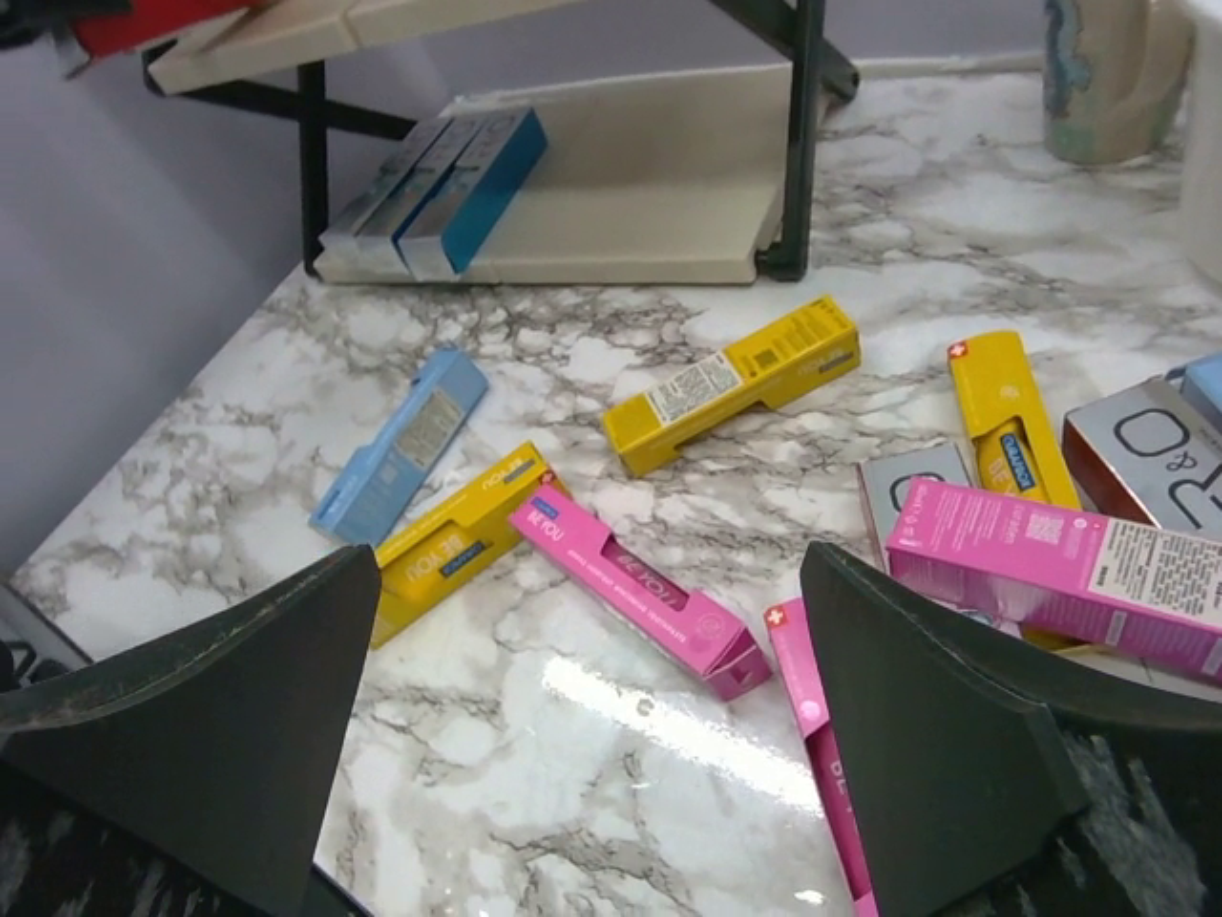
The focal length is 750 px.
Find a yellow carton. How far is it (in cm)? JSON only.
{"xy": [808, 348], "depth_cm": 43.8}
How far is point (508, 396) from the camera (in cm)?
56.5
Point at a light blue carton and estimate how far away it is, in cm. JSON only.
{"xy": [358, 511], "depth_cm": 50.2}
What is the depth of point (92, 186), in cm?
68.1
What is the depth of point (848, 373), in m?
0.462
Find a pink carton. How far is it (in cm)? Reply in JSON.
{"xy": [684, 621], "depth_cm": 36.3}
